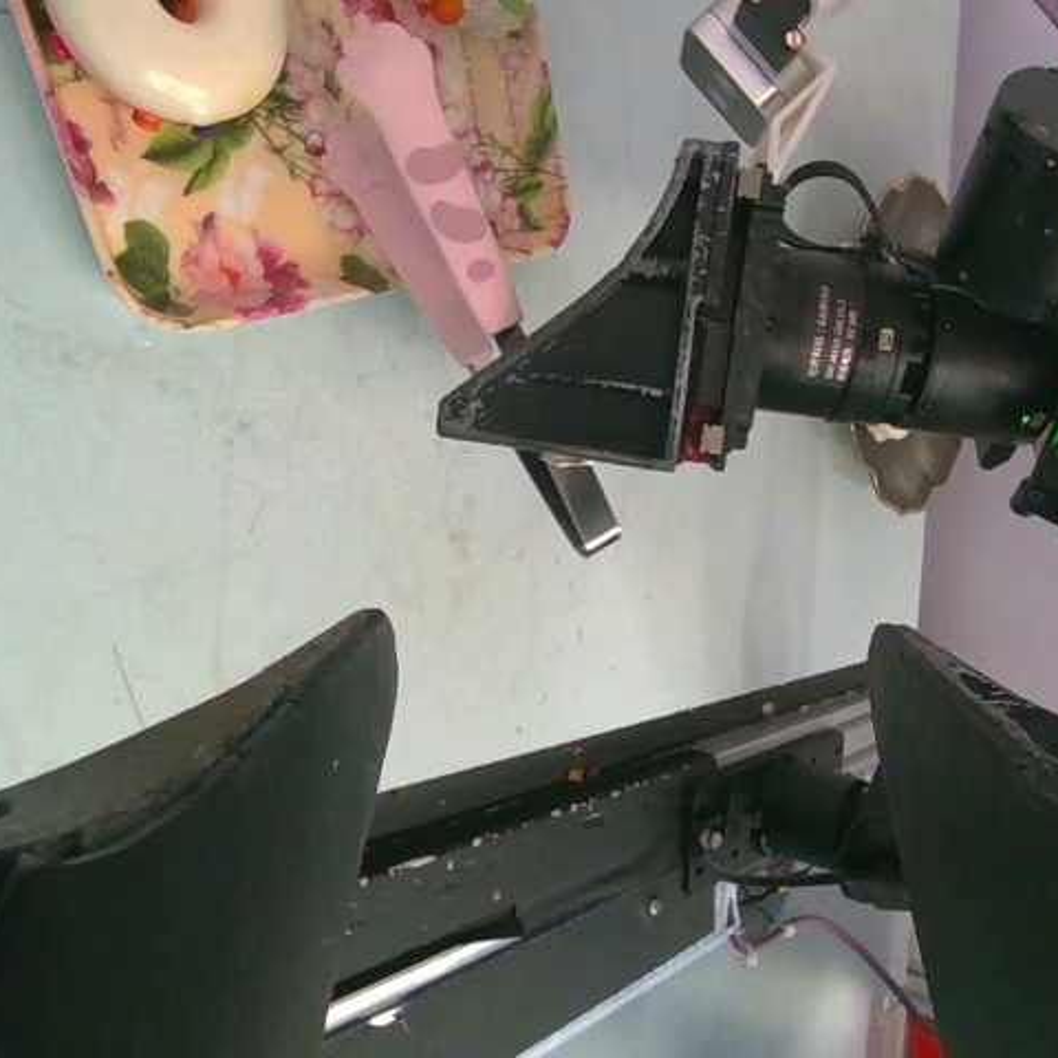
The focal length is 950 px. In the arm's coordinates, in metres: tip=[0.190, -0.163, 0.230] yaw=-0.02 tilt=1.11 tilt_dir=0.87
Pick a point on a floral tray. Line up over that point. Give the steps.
Floral tray: pixel (232, 241)
Spot straight below the gripper: (57, 536)
Offset right in the picture ~ 0.060 m
Offset up in the picture ~ 0.096 m
Picture right, in the arm's axes = (cos(yaw), sin(yaw)) = (cos(-0.02), sin(-0.02)) = (1.000, -0.020)
Picture up, in the arm's axes = (-sin(yaw), cos(yaw)) = (0.020, 1.000)
Move = offset right * picture right + offset up * picture up = 0.060 * (1.000, -0.020) + 0.096 * (0.020, 1.000) = (0.062, 0.095) m
New position = tip + move = (0.190, -0.163) + (0.062, 0.095) = (0.252, -0.068) m
Distance to move = sqrt(0.062**2 + 0.095**2) = 0.113 m
Lined up already (within 0.02 m)? 0.113 >= 0.02, so no
